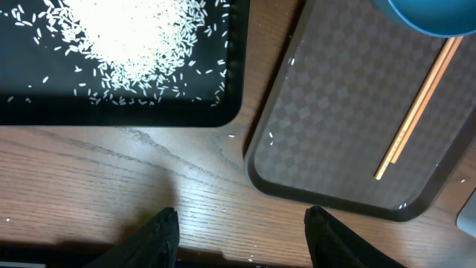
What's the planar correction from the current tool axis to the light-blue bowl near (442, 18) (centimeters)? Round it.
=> right: 21 and up: 7
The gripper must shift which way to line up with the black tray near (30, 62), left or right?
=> left
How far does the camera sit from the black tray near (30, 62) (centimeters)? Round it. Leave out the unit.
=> 20
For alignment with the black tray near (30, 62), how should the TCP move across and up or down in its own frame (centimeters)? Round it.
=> left: 18 and up: 4
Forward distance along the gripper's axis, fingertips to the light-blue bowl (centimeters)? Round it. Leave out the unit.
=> 20
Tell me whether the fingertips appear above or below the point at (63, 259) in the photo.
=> above
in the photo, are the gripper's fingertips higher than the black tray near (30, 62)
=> no
